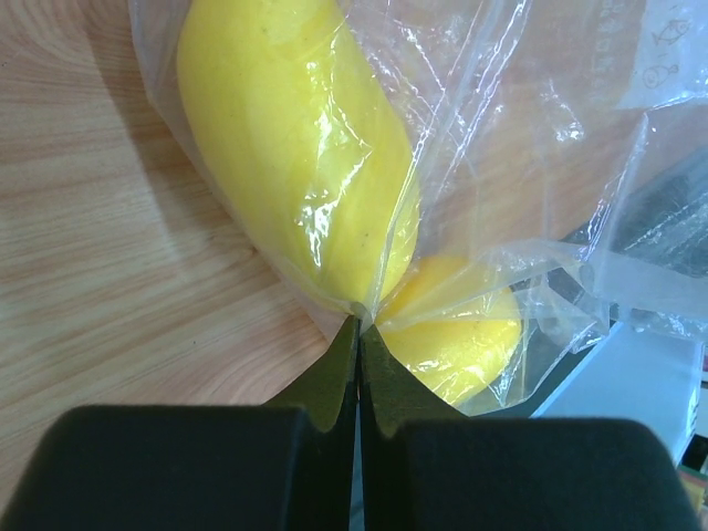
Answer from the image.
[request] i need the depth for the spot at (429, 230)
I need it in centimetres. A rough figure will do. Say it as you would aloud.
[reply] twenty-two centimetres
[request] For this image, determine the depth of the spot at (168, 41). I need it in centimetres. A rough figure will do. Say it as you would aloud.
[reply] thirteen centimetres
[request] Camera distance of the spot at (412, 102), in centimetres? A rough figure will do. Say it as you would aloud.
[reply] twenty centimetres
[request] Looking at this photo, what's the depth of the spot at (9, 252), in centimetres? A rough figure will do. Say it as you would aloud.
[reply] twelve centimetres
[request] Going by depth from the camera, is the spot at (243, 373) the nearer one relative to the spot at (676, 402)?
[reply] yes
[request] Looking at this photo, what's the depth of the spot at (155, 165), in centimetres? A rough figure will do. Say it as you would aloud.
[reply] fourteen centimetres
